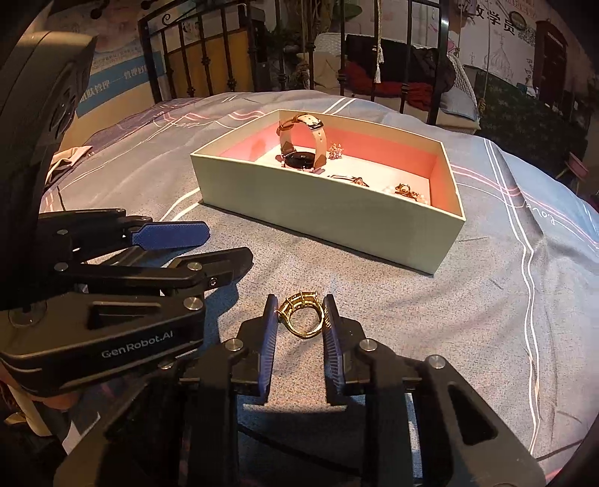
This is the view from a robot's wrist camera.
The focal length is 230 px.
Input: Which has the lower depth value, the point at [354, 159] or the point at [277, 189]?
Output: The point at [277, 189] is closest.
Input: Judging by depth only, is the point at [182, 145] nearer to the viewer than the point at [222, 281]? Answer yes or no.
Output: no
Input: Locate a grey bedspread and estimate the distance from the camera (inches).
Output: [487, 300], 4.3 inches
